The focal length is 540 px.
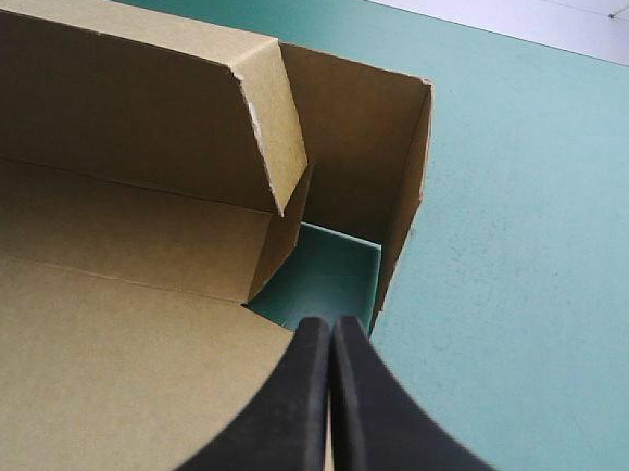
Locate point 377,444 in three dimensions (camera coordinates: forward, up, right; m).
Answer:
(0.073, -0.028, 0.008)

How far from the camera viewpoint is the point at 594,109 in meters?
0.628

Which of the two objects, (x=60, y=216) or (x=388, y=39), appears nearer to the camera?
(x=60, y=216)

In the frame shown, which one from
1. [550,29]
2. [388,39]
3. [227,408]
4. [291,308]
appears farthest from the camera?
[550,29]

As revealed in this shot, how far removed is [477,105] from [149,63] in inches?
16.02

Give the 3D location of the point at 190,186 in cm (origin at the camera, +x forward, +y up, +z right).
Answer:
(46.5, 4.3, -10.7)

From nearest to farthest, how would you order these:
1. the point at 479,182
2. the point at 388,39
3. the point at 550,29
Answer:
the point at 479,182, the point at 388,39, the point at 550,29

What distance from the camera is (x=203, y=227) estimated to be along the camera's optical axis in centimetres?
46.9

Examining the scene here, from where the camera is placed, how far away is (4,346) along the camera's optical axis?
394 millimetres

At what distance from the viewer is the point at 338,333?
109mm

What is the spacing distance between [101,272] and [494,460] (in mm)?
328

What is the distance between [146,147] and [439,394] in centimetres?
29.5

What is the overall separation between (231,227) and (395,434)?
0.407 m

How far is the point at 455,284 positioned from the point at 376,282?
0.070m

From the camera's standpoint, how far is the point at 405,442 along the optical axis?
0.073 meters

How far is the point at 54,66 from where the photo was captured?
34.1cm

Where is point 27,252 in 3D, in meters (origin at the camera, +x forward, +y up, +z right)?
(0.439, -0.013, -0.230)

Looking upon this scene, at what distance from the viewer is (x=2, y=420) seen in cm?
36.5

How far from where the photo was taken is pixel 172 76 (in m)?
0.333

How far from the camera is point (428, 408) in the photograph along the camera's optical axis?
1.329 feet

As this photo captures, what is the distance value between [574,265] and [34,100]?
0.469 metres

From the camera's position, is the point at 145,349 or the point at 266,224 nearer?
the point at 145,349

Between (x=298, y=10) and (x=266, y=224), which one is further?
(x=298, y=10)
